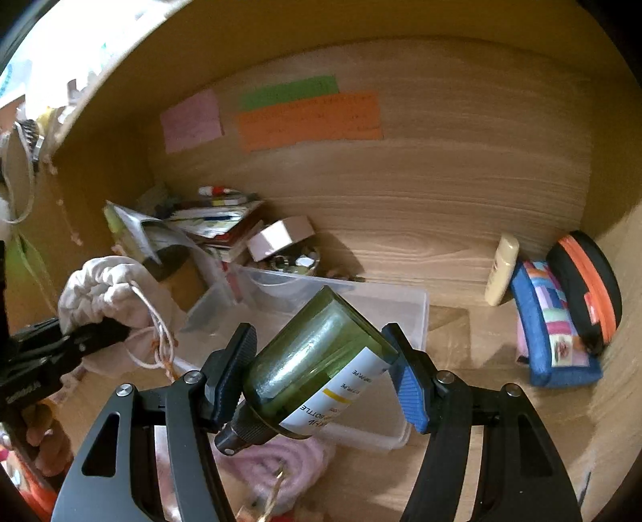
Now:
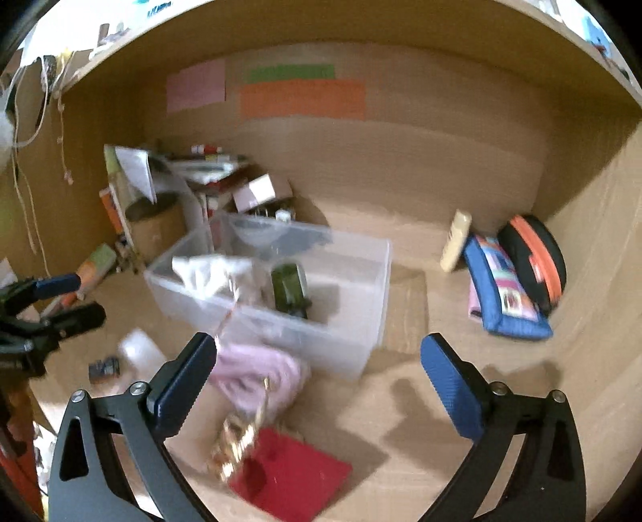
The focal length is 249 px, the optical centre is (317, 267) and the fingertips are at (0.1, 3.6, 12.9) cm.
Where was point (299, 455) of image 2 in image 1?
out of view
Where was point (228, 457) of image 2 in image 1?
out of view
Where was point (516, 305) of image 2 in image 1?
[567, 354]
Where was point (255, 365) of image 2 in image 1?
[275, 447]
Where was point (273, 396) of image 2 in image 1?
[293, 480]
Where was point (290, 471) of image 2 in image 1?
out of view
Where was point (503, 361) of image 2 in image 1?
[544, 412]
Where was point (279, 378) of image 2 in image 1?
[299, 462]
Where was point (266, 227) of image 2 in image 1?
[286, 279]
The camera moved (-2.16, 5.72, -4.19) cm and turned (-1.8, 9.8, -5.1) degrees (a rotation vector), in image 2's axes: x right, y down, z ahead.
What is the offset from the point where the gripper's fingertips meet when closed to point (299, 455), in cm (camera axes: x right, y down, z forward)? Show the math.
In image 1: out of view, so can't triangulate
Estimated depth ≈ 13.5 cm
Right of the camera ≈ -1.2 cm
Down from the camera ≈ 12.8 cm
Offset = (right, down, depth) − fingertips = (-1.2, 12.8, 13.5) − (0.1, 3.6, 12.9) = (-1.3, 9.2, 0.6) cm
Between the fingers? no
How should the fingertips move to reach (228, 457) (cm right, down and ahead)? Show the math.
In image 1: out of view, so can't triangulate
Estimated depth ≈ 12.6 cm
Right of the camera ≈ -6.1 cm
Down from the camera ≈ 13.1 cm
Offset = (right, down, depth) − fingertips = (-6.1, 13.1, 12.6) − (0.1, 3.6, 12.9) = (-6.2, 9.5, -0.3) cm
Between the fingers? no
